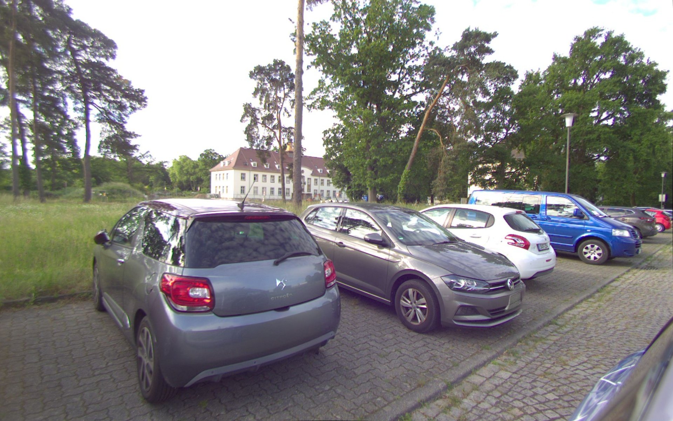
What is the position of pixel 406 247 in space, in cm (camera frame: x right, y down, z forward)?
(95, 50, 445)

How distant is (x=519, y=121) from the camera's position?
165ft

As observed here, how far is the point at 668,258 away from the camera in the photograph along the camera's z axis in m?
10.9

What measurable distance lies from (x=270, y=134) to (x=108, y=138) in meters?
21.7

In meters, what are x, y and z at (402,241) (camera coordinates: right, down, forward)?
(0.93, 0.44, 4.54)

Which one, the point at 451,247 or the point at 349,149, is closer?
the point at 451,247

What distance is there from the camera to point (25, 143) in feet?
125

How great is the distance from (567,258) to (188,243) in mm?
10984

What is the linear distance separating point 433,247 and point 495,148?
144 ft

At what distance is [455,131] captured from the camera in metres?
39.4

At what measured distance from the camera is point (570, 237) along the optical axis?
993 cm

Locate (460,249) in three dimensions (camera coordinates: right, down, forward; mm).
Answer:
(1608, 522, 4368)

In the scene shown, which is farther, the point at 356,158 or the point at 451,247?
the point at 356,158

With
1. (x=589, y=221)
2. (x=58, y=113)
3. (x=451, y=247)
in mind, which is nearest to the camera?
(x=451, y=247)

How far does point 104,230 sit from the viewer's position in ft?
13.1

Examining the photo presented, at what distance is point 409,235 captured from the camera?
5.02 m

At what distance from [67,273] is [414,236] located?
503 cm

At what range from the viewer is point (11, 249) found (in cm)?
618

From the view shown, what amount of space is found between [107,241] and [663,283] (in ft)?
32.1

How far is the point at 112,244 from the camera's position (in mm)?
3858

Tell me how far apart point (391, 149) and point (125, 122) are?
31624mm

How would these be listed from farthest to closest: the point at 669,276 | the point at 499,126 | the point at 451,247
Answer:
the point at 499,126 → the point at 669,276 → the point at 451,247

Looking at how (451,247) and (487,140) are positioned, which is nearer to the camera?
(451,247)
